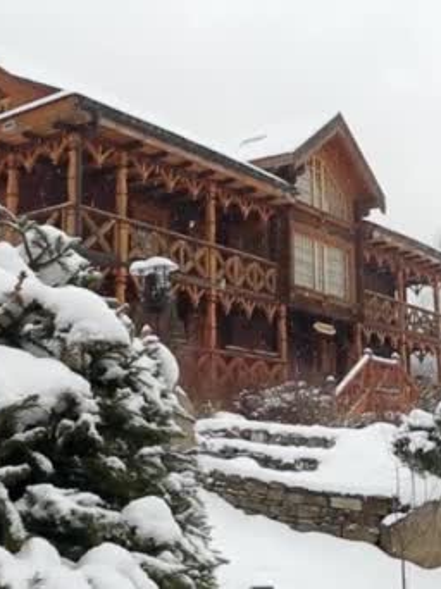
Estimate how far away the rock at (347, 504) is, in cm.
927.3
